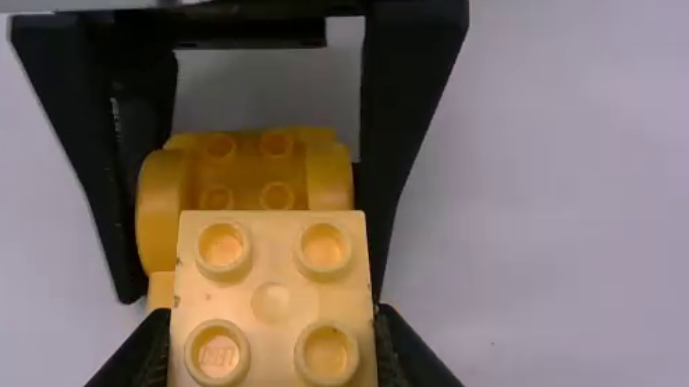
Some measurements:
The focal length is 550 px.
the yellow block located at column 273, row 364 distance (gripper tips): 14 millimeters
